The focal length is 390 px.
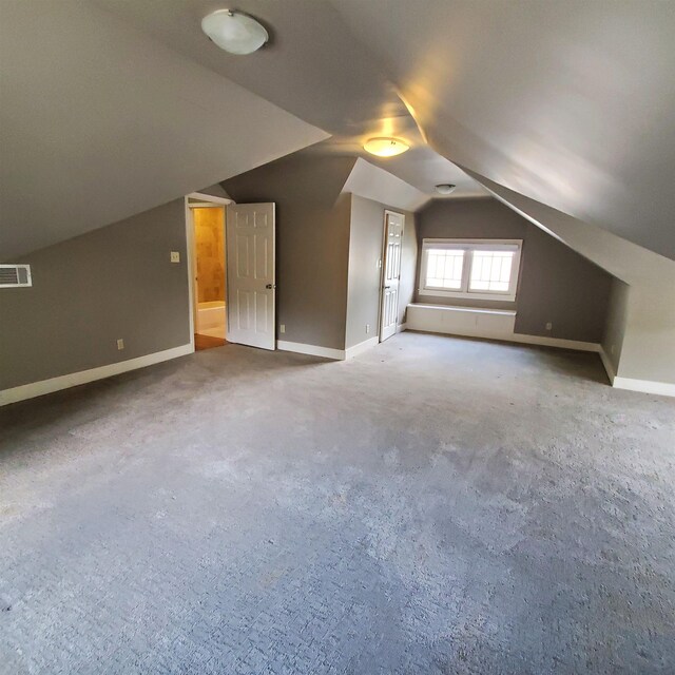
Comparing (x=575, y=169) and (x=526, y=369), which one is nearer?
(x=575, y=169)

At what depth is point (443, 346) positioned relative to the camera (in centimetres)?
596

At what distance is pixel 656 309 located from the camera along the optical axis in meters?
3.98

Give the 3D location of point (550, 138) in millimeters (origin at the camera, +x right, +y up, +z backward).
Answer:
(739, 691, -1343)

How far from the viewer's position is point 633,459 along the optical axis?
2756 mm

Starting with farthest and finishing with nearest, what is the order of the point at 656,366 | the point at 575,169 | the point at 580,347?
the point at 580,347, the point at 656,366, the point at 575,169

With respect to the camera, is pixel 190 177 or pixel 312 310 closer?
pixel 190 177

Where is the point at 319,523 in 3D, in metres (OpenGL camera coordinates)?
(-0.10, -0.97, -2.00)

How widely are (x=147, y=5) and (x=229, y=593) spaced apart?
8.09ft

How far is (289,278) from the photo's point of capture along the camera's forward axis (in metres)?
5.21

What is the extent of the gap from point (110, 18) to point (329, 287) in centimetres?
347

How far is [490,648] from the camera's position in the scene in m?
1.39

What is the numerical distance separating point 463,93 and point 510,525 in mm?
2054

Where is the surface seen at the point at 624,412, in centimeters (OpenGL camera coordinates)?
(266, -70, -357)

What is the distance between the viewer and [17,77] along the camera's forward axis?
1.70m

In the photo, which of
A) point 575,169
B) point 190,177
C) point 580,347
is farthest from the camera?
point 580,347

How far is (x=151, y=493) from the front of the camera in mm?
2193

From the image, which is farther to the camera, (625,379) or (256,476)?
(625,379)

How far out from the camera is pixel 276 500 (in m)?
2.17

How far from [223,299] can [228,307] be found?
8.61ft

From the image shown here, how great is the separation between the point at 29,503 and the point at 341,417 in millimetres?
2091

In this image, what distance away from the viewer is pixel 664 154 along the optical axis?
0.94 meters

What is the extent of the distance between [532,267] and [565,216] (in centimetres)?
273
